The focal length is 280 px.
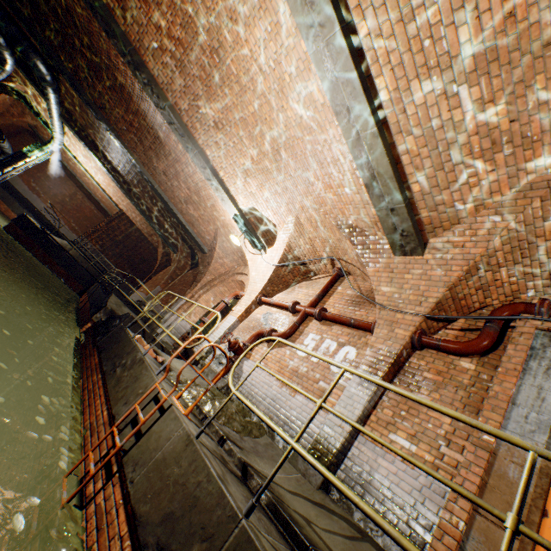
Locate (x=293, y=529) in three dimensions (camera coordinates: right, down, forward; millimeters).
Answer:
(152, 2193, 2375)

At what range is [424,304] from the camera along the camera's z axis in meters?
4.72

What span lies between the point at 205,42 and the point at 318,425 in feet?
24.4

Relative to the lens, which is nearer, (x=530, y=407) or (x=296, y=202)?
(x=530, y=407)

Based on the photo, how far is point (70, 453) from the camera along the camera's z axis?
132 inches

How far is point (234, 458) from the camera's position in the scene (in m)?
3.23

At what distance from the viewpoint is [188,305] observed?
483 inches

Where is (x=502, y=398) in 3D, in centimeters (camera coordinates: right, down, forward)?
(282, 152, 342)

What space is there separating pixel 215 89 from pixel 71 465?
7081 mm

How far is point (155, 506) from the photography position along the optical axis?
226 centimetres

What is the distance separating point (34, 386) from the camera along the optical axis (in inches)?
272

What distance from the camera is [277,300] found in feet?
27.9

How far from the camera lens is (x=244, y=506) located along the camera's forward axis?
2094 millimetres

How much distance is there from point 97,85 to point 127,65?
3.78 metres

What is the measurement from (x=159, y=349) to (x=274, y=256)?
419 cm

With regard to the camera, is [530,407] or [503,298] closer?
[530,407]

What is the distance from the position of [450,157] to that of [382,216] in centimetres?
131

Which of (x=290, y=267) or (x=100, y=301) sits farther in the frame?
(x=100, y=301)

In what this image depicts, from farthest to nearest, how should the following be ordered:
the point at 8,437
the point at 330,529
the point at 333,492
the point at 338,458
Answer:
the point at 8,437
the point at 338,458
the point at 333,492
the point at 330,529

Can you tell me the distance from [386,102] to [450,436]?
447 centimetres

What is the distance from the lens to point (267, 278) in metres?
8.70

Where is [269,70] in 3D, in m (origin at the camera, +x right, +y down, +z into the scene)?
(-0.11, -3.60, 4.82)

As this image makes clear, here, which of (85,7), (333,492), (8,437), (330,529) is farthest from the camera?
(85,7)
